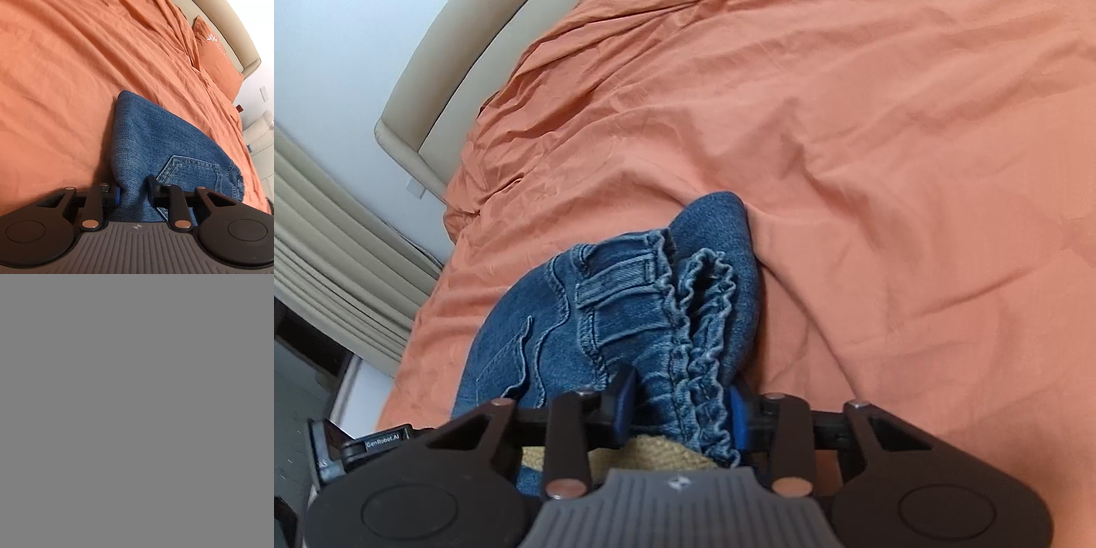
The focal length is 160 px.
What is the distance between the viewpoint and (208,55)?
822mm

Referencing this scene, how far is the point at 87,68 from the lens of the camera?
184 millimetres

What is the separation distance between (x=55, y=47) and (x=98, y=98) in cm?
9.4

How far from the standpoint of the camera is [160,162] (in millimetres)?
163

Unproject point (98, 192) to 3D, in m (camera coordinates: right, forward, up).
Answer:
(-0.024, 0.090, -0.033)

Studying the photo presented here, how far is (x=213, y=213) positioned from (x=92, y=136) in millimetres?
120

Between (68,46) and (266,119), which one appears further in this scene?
(266,119)

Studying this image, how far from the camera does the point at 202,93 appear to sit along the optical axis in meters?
0.518

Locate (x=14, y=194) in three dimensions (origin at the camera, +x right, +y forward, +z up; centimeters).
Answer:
(-8.4, 7.8, -3.9)

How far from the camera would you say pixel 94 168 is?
0.434ft

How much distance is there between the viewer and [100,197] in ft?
0.277

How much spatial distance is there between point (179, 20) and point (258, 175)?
7.307 ft

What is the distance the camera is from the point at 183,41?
64.9cm

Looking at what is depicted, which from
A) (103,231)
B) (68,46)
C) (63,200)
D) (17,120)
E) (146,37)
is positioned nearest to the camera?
(103,231)

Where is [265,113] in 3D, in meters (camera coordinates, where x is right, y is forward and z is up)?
(1.515, 1.391, 0.293)

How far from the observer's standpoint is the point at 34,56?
0.132 m

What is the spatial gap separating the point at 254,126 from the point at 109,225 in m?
2.002

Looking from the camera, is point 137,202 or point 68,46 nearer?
point 137,202

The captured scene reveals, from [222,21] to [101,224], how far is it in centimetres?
135.0

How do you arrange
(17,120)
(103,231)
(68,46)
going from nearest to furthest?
(103,231)
(17,120)
(68,46)

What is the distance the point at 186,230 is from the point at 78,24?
0.298 m

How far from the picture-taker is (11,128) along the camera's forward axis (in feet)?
0.310

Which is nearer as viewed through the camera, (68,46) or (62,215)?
(62,215)
